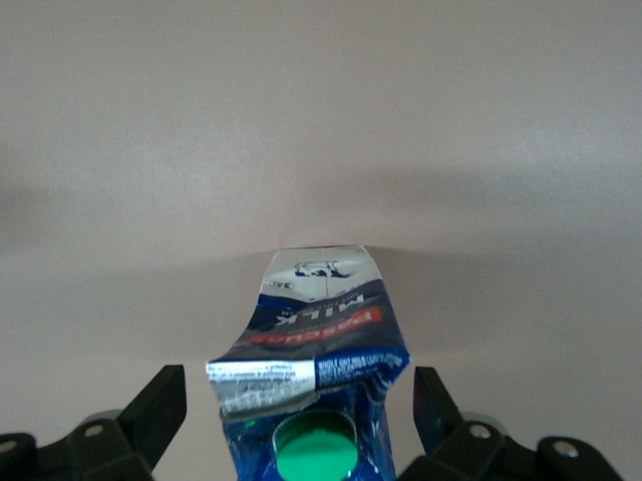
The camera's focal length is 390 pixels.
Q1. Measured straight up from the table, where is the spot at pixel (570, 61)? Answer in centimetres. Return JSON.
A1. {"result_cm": 0.0}

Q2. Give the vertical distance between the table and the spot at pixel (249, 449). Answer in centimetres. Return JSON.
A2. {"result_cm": 18.9}

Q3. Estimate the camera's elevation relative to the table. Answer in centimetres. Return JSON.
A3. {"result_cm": 31.0}

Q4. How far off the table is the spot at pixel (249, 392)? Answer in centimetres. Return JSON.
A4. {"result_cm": 19.5}

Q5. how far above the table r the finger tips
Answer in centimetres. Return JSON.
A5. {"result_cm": 15.9}

